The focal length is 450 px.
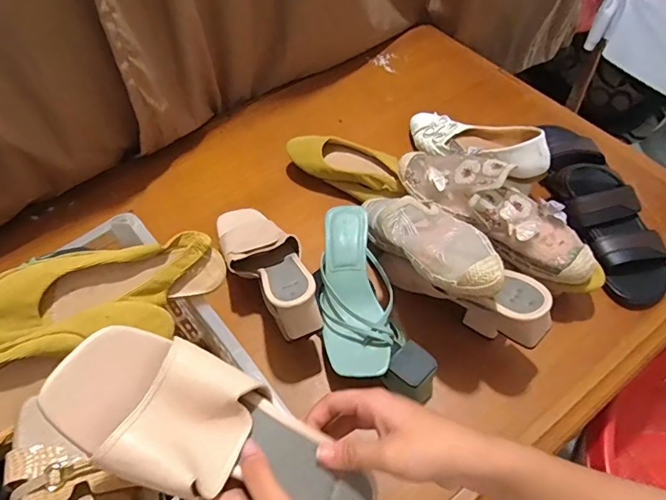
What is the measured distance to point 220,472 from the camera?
29.6 cm

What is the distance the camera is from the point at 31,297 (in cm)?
43.4

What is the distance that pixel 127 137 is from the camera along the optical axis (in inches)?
29.03

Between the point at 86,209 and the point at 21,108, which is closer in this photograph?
the point at 21,108

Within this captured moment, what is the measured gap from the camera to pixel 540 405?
56.0 cm

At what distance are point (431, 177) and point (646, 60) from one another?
70.4 cm

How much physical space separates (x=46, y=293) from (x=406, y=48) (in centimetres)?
84.1

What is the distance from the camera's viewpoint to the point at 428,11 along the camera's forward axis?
104.5 centimetres

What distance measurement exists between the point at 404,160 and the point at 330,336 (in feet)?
0.922

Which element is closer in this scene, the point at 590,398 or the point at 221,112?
the point at 590,398

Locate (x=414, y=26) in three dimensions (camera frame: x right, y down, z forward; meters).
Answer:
(0.182, -0.498, 1.009)

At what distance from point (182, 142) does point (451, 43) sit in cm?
61.7

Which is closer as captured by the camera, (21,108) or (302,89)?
(21,108)

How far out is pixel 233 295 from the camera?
65.7 centimetres

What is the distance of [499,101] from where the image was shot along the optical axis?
87.8cm

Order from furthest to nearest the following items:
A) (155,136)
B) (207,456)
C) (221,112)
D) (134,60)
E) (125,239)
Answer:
1. (221,112)
2. (155,136)
3. (134,60)
4. (125,239)
5. (207,456)

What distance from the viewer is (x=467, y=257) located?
488mm

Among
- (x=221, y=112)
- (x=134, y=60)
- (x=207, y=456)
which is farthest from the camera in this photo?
(x=221, y=112)

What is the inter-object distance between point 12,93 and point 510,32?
0.956 m

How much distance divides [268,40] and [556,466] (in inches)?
30.95

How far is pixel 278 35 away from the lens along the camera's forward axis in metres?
0.828

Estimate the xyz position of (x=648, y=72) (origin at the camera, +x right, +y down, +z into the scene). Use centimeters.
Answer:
(68.7, -38.5, 98.4)

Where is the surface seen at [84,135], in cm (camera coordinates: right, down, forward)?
(-37.5, -17.2, 68.4)
